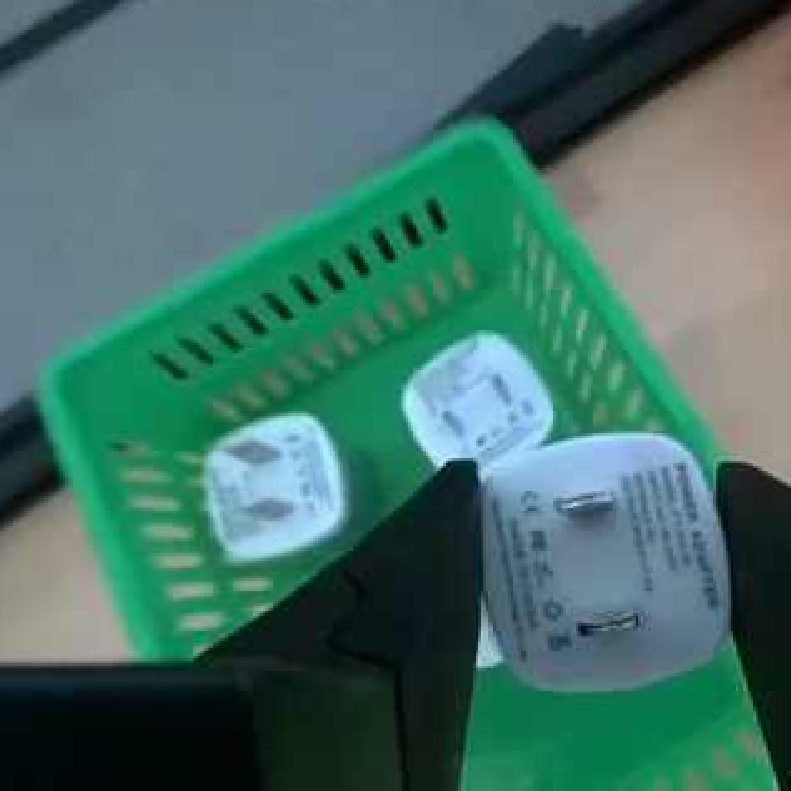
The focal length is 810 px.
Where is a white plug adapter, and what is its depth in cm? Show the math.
Location: (594, 564)
Endpoints: (594, 435), (615, 690)
Apparent span = √((615 − 594)² + (690 − 435)²) = 256 px
Physical span ≈ 2.9 cm
Distance = focal length × physical span / apparent span = 810 × 2.9 / 256 = 9.2 cm
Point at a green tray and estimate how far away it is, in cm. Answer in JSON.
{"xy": [314, 366], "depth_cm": 20.5}
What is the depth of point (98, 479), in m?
0.158
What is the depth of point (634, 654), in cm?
9.1
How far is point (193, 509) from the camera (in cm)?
17.7
